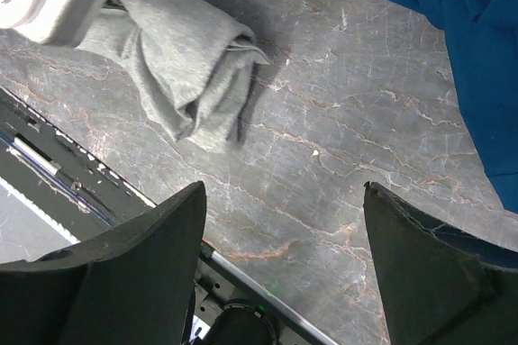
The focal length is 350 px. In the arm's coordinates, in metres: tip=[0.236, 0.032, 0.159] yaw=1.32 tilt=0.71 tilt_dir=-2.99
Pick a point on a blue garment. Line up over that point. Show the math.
Blue garment: pixel (503, 4)
Going straight down, the gripper lands at: (343, 124)
Error right in the picture ≈ 0.087 m
Error up in the picture ≈ 0.077 m
Picture right, in the arm's axes = (cos(yaw), sin(yaw)) = (cos(1.32), sin(1.32)) = (0.248, 0.969)
Picture up, in the arm's axes = (-sin(yaw), cos(yaw)) = (-0.969, 0.248)
Move = error right · picture right + error up · picture up = 0.087 · (0.248, 0.969) + 0.077 · (-0.969, 0.248) = (-0.053, 0.103) m
Goal = tip + move = (0.236, 0.032) + (-0.053, 0.103) = (0.183, 0.135) m
Length of the move = √((-0.053)² + 0.103²) = 0.116 m
Lined up already (within 0.02 m)? 0.116 ≥ 0.02, so no
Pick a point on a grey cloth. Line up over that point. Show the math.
Grey cloth: pixel (189, 56)
Going straight down, the gripper lands at: (343, 124)
Error right in the picture ≈ -0.100 m
Error up in the picture ≈ 0.054 m
Picture right, in the arm's axes = (cos(yaw), sin(yaw)) = (cos(1.32), sin(1.32)) = (0.248, 0.969)
Picture up, in the arm's axes = (-sin(yaw), cos(yaw)) = (-0.969, 0.248)
Move = error right · picture right + error up · picture up = -0.100 · (0.248, 0.969) + 0.054 · (-0.969, 0.248) = (-0.077, -0.084) m
Goal = tip + move = (0.236, 0.032) + (-0.077, -0.084) = (0.159, -0.052) m
Length of the move = √((-0.077)² + (-0.084)²) = 0.114 m
Lined up already (within 0.02 m)? 0.114 ≥ 0.02, so no
